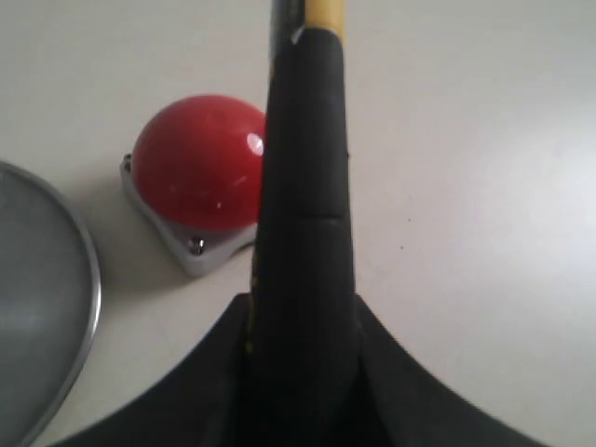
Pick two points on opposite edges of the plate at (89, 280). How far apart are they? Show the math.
Actual size ≈ 12.8 cm
Edge pixels: (50, 186), (50, 421)
Size in pixels = 421 - 186 = 235 px
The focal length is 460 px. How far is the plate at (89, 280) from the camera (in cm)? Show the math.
Distance = focal length · actual size / size in pixels = 460 · 12.8 / 235 = 25.1 cm
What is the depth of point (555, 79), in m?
0.411
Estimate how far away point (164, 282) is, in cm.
26.8
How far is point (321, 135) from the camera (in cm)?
9.0
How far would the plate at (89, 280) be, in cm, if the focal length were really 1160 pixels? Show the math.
Distance = focal length · actual size / size in pixels = 1160 · 12.8 / 235 = 63.2 cm
